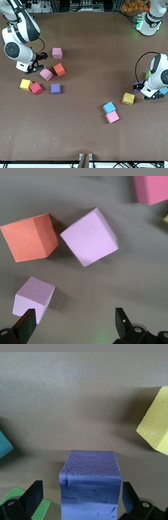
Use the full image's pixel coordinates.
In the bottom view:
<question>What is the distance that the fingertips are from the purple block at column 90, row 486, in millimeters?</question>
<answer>39</answer>
